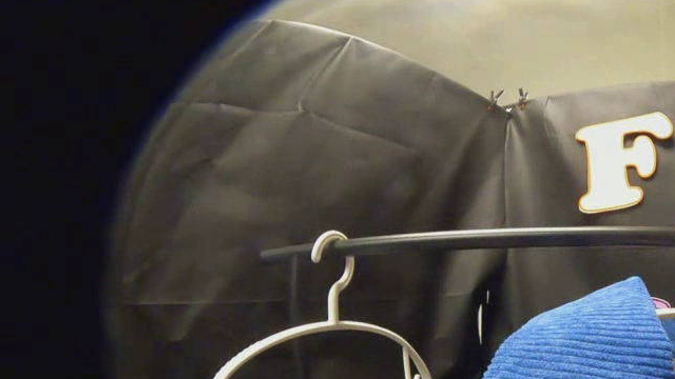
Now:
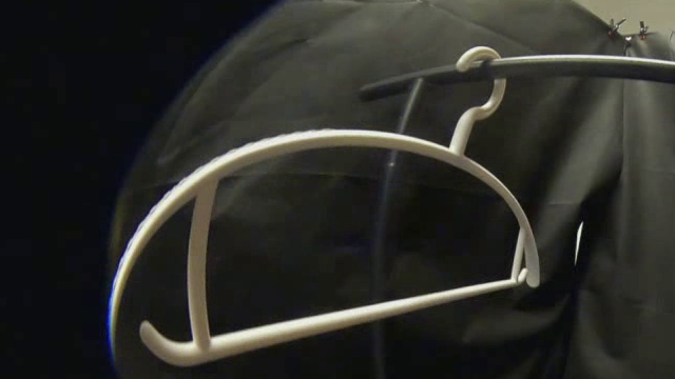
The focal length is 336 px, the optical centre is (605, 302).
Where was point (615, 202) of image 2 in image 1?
[505, 285]
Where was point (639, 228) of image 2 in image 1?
[529, 304]
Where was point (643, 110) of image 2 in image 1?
[523, 187]
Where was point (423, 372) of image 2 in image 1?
out of view
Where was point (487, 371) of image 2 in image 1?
out of view
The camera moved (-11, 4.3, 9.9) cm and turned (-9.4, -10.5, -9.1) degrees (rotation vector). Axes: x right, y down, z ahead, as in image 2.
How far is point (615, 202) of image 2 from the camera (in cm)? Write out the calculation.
Match in image 1: (505, 285)
Lens distortion: too large to triangulate
Depth ≈ 82.3 cm
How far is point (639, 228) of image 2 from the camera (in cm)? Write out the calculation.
Match in image 1: (529, 304)
Lens distortion: too large to triangulate
Depth ≈ 80.0 cm
